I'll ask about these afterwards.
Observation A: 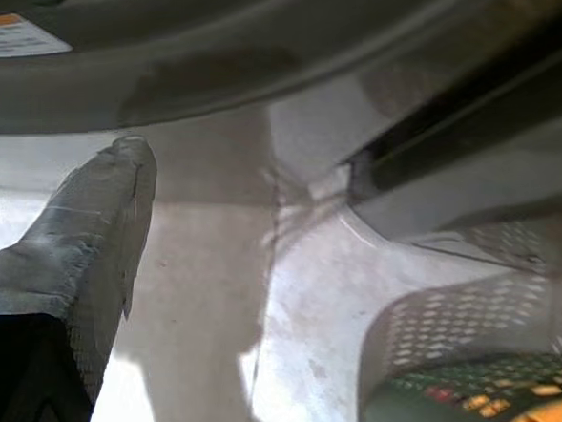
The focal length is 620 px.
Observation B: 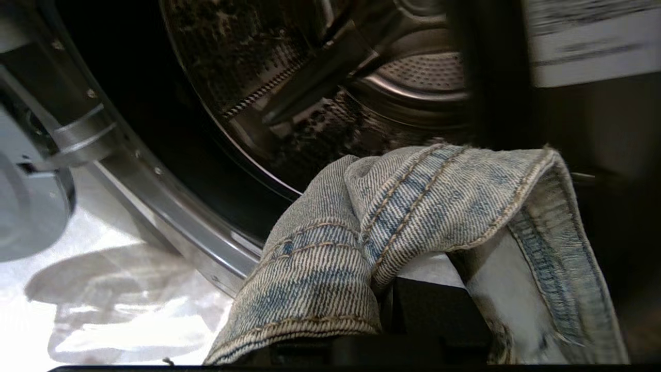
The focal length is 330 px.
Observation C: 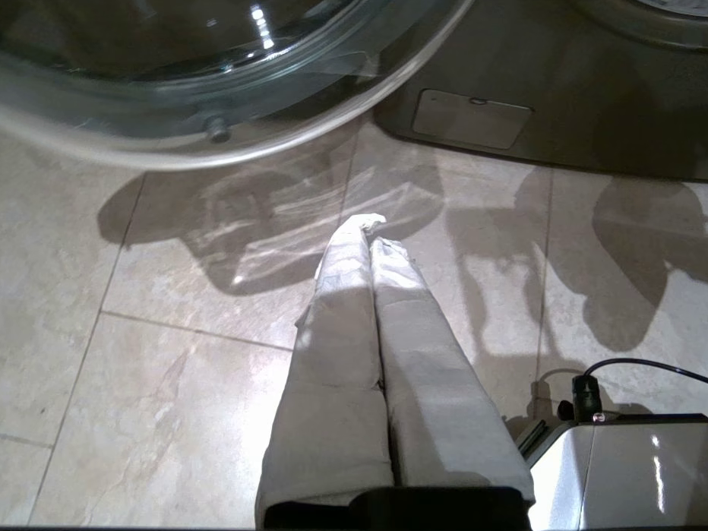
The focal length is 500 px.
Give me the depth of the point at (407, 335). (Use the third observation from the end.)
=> Approx. 26.8 inches.
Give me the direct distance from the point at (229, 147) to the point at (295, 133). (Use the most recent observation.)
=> Approx. 1.9 inches.
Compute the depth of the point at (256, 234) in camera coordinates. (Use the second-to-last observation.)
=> Approx. 16.4 inches.
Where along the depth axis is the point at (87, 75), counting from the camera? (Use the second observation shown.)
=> Approx. 13.5 inches.
